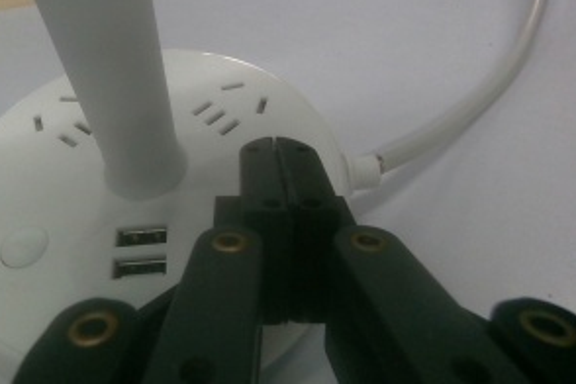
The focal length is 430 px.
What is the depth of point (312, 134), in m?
0.130
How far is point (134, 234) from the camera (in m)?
0.109
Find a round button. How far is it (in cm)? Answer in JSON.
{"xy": [22, 247], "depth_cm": 10.8}
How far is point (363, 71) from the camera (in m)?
0.192
